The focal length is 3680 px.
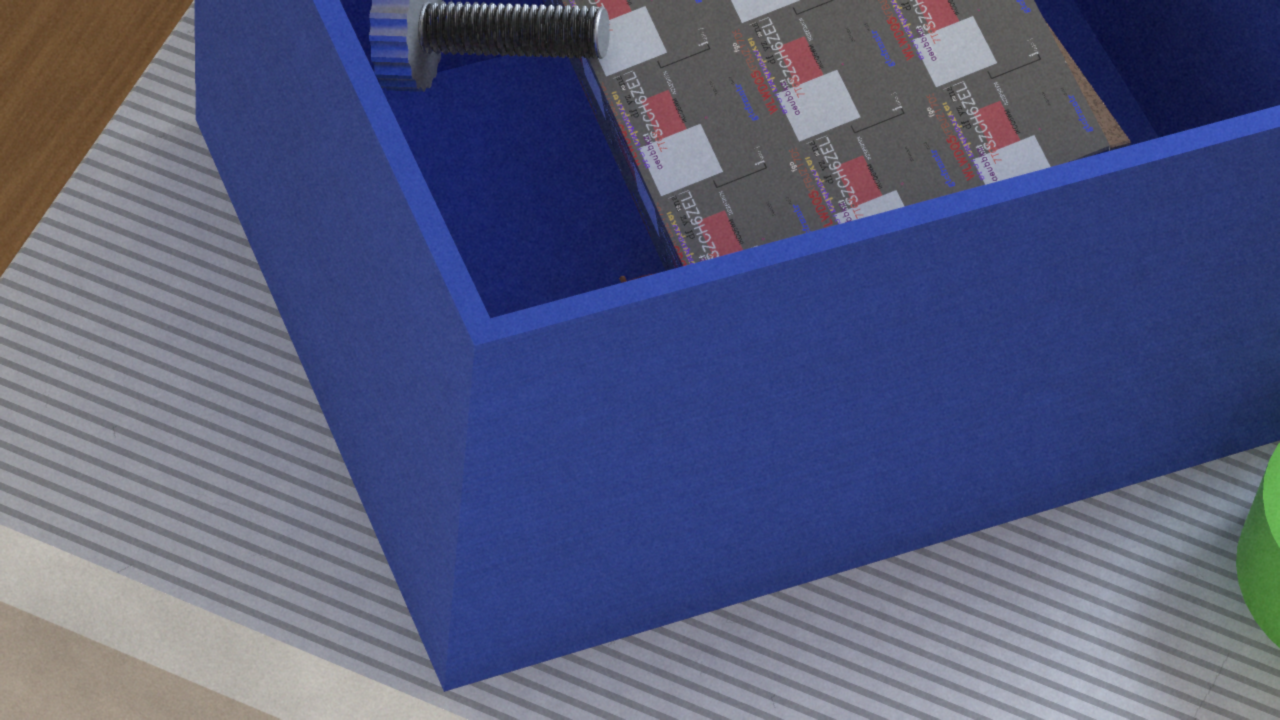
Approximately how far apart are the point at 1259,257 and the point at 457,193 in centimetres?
35.0

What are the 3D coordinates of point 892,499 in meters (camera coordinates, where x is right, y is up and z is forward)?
(0.097, -0.054, 1.421)

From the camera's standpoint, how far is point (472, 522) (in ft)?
4.311

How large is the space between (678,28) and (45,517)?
1.030ft

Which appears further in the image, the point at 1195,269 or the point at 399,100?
the point at 399,100

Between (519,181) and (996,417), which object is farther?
(519,181)

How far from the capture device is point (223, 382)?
4.855ft

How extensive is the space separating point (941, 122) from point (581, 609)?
230 millimetres

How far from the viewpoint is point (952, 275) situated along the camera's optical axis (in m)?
1.310

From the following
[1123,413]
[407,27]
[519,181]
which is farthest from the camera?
[519,181]

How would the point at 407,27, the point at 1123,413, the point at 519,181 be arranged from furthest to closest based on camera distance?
the point at 519,181
the point at 1123,413
the point at 407,27

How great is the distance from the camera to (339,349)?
1.418 metres

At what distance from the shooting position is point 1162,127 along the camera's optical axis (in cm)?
159.3

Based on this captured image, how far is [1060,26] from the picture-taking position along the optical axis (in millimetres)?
1633

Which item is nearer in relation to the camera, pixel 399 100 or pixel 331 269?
pixel 331 269

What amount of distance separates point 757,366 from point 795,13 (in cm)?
14.5

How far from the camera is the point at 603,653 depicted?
55.87 inches

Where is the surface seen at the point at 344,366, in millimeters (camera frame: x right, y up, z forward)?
(-114, -2, 1417)

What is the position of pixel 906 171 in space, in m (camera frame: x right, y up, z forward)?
(0.097, 0.068, 1.337)

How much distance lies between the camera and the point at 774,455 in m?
1.360

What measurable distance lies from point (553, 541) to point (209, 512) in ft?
0.548

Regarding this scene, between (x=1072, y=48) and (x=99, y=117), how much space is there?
1.000 meters

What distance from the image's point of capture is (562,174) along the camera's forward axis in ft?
5.106
